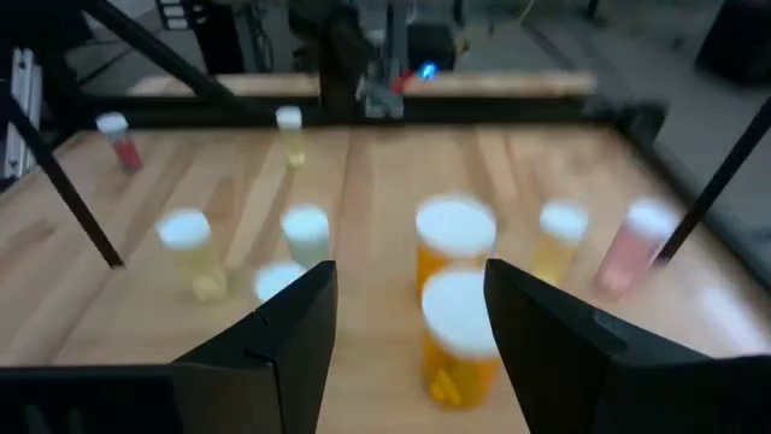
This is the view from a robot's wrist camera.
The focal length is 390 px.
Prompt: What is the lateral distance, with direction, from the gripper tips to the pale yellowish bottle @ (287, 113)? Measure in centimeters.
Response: Maybe 11.4 cm to the left.

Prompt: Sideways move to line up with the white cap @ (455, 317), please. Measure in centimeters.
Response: Roughly 2.1 cm to the right.

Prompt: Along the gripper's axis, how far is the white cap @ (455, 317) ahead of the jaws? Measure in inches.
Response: Around 1.9 in forward.

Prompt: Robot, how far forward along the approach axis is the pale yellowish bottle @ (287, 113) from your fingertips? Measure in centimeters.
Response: About 34.4 cm along the axis.

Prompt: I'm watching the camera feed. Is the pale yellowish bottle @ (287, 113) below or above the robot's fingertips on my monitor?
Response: In the frame, the pale yellowish bottle @ (287, 113) is above the robot's fingertips.

